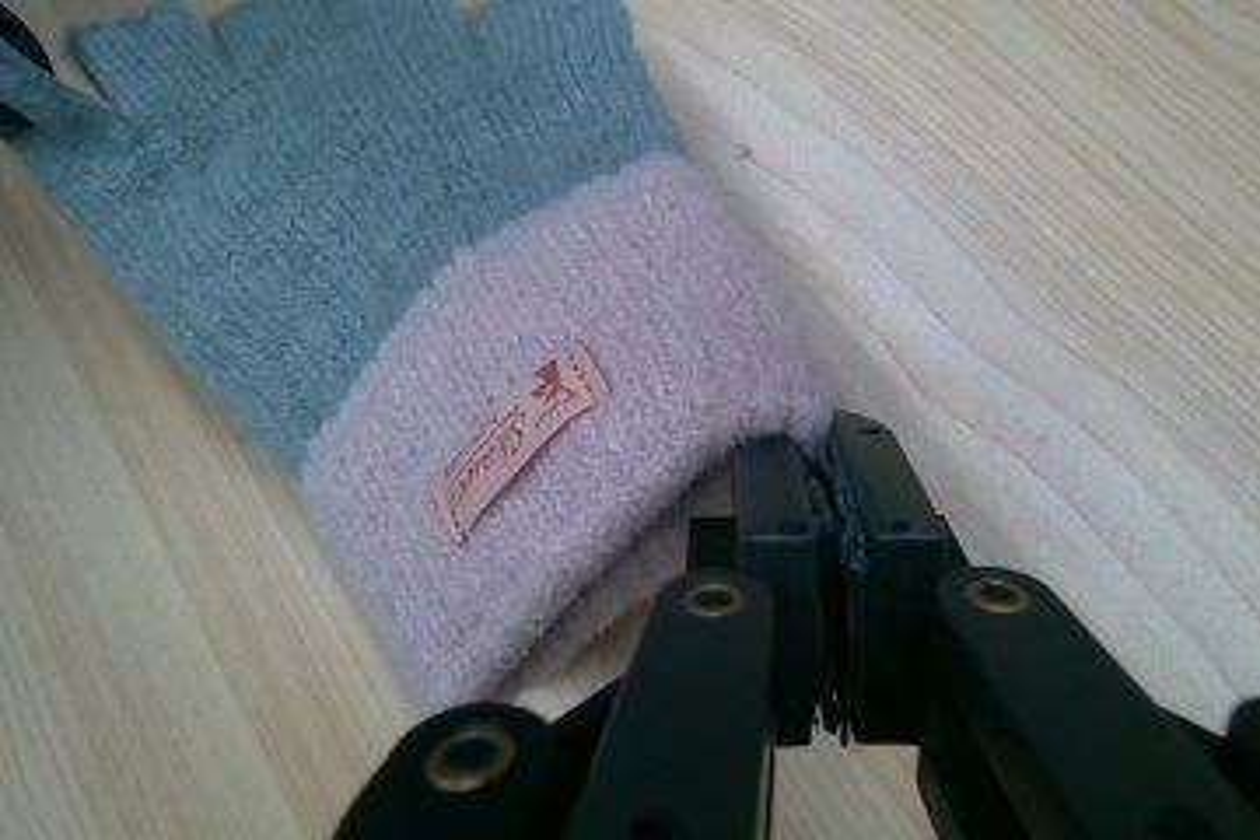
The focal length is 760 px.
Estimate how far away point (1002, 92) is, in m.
0.177
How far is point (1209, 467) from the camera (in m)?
0.149
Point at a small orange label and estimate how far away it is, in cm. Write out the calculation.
Location: (558, 393)
Edges: (442, 513), (589, 358)
Size in pixels = √((589 − 442)² + (513 − 358)²) = 214 px
Physical size ≈ 3.5 cm
Depth = focal length × physical size ÷ size in pixels = 760 × 3.5 ÷ 214 = 12.4 cm
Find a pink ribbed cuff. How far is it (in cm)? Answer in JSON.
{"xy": [624, 271], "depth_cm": 13.6}
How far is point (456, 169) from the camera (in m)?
0.162
